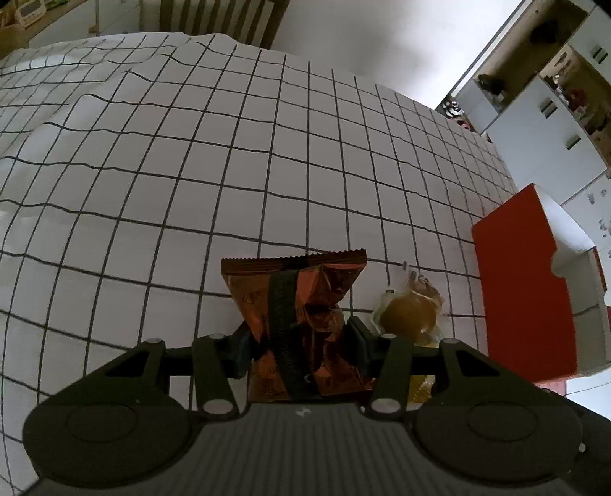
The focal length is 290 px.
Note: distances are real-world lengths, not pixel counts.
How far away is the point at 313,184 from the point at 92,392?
0.242 m

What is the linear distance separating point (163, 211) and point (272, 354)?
0.474ft

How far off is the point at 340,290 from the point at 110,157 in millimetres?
227

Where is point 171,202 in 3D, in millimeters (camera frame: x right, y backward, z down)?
(-104, -208, -41)

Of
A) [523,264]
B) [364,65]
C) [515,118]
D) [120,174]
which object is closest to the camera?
[120,174]

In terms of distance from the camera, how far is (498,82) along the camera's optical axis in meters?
1.944

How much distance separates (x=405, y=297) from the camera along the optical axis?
0.709 ft

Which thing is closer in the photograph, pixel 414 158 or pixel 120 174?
pixel 120 174

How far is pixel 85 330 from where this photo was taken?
5.83 inches

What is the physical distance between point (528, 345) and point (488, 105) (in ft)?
8.831

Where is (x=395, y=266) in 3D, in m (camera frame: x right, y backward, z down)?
(0.085, -0.254, 0.011)

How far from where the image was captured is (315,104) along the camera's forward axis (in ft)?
1.049

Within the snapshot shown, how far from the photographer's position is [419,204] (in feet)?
0.993

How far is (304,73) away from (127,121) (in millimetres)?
249

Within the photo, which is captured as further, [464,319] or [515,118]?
[515,118]

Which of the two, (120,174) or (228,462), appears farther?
(120,174)

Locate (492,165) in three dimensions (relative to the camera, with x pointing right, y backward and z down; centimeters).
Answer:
(36.6, -44.3, -17.2)

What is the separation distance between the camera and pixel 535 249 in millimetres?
221

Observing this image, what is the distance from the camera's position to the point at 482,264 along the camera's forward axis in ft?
0.966

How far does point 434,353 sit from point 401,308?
12.6 centimetres

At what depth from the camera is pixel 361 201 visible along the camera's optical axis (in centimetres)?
27.3

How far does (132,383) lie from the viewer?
0.061 meters

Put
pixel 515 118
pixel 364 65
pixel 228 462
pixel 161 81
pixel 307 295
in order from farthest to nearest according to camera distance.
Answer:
pixel 515 118, pixel 364 65, pixel 161 81, pixel 307 295, pixel 228 462
